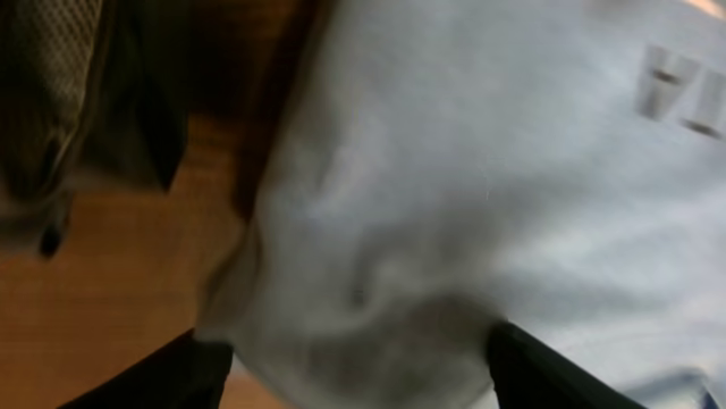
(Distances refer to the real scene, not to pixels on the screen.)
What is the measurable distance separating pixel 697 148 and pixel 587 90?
0.051 m

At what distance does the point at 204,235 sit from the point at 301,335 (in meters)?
0.055

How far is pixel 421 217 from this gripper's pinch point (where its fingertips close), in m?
0.042

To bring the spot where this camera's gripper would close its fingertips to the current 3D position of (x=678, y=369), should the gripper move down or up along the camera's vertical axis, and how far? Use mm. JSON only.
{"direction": "down", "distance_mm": 34}

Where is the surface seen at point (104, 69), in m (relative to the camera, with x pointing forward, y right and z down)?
(0.090, -0.064, -0.034)

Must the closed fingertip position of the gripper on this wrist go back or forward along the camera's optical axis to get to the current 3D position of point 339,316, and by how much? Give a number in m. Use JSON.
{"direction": "forward", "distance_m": 0.020}

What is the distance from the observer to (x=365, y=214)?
114 mm

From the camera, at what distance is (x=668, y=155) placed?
129 mm

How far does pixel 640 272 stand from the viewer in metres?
0.136

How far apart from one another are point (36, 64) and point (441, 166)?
105 millimetres

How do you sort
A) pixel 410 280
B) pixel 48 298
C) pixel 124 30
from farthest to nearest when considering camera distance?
1. pixel 48 298
2. pixel 410 280
3. pixel 124 30

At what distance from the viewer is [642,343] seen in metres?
0.146

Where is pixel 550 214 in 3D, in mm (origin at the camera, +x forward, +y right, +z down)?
(124, 63, 3)

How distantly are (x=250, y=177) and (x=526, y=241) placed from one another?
0.320 ft

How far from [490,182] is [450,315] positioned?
0.148 feet

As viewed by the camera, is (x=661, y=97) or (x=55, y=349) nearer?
(x=661, y=97)

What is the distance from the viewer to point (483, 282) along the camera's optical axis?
0.401ft

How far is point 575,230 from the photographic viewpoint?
0.127m

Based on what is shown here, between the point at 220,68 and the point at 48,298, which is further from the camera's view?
the point at 48,298

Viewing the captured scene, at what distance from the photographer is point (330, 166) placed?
0.107 m

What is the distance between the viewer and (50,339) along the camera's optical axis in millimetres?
149

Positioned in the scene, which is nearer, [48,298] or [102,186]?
[102,186]

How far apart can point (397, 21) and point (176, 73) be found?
0.067 metres

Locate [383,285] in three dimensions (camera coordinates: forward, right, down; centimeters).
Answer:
(11.6, 0.6, 2.5)

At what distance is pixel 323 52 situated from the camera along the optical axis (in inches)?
4.04

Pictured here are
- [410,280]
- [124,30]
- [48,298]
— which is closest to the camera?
[124,30]

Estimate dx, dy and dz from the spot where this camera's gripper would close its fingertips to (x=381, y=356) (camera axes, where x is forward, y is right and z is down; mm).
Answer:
(23, 6, 15)
